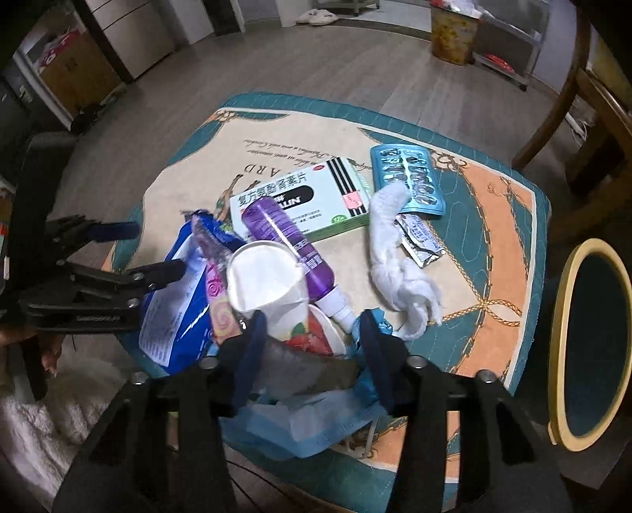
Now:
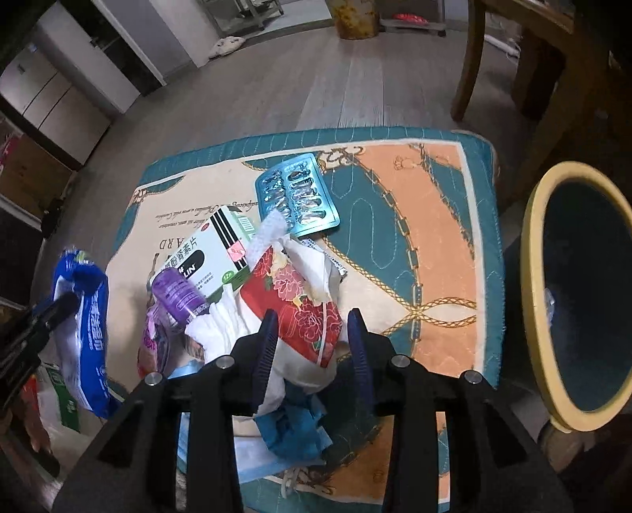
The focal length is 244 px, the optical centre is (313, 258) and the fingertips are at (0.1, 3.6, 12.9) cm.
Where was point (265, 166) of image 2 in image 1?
[380, 140]
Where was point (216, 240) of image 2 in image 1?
[330, 183]
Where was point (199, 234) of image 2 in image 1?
[310, 172]
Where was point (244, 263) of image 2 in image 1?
[359, 212]
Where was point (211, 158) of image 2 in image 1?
[323, 110]
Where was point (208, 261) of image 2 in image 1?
[318, 199]
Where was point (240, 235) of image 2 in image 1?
[358, 187]
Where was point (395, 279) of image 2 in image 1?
[474, 273]
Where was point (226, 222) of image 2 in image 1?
[344, 172]
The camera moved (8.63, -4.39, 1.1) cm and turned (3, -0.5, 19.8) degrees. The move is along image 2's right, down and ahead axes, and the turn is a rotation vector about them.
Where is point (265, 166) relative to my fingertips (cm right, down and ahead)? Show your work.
Same point in image 1: (380, 140)
Lens distortion: too large to triangulate
Depth by eye ≈ 25.3 cm
Right of the camera ≈ -5.4 cm
Down from the camera ≈ -10.3 cm
Offset = (right, down, depth) - fingertips = (-5.4, -10.3, 25.3) - (0.1, 3.6, 12.9) = (-5.5, -13.9, 12.4) cm
Would closing now pinch that exact spot? no
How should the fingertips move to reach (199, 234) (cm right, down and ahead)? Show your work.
Same point in image 1: (310, 172)
Lens distortion: too large to triangulate
Depth by eye ≈ 22.2 cm
Right of the camera ≈ -11.4 cm
Down from the camera ≈ -2.4 cm
Offset = (right, down, depth) - fingertips = (-11.4, -2.4, 22.2) - (0.1, 3.6, 12.9) = (-11.5, -6.0, 9.3) cm
Would closing now pinch that exact spot? no
